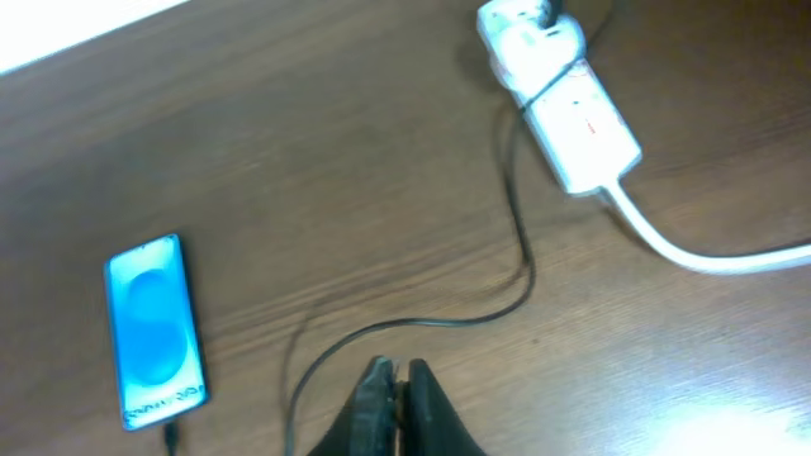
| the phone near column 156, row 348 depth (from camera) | 0.357m |
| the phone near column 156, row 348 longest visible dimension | 0.159m |
